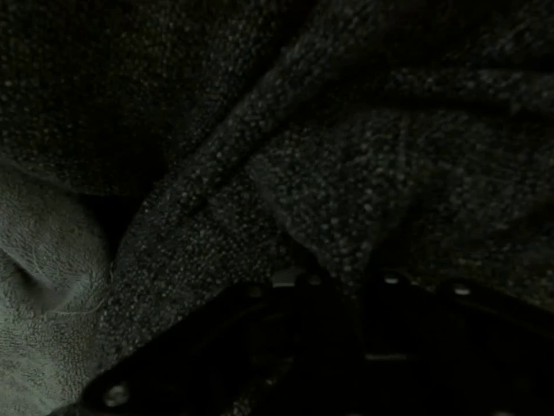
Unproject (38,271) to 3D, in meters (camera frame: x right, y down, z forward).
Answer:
(-0.127, 0.034, 0.220)

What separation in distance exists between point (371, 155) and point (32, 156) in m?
0.137

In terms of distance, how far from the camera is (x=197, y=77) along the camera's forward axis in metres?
0.168

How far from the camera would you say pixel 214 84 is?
16.7 centimetres

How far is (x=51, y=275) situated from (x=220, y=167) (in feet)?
0.450

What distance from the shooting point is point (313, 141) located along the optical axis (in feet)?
0.435

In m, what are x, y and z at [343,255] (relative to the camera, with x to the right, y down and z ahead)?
(0.020, 0.014, 0.127)

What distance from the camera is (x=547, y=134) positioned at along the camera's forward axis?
12.6 centimetres

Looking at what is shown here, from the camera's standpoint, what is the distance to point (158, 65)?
0.162 meters

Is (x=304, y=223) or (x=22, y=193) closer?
(x=304, y=223)

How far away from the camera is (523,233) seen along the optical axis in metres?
0.135

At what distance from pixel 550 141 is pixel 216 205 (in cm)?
10.3

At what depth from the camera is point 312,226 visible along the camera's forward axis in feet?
0.426

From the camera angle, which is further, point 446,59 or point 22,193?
point 22,193

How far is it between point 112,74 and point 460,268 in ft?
0.473

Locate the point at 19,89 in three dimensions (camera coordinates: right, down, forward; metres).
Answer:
(-0.092, -0.042, 0.147)

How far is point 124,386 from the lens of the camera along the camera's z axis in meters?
0.084

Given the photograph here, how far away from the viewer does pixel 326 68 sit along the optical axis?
125 mm

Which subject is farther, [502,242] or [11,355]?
[11,355]

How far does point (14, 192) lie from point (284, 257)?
5.93 inches

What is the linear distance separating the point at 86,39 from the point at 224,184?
71 millimetres
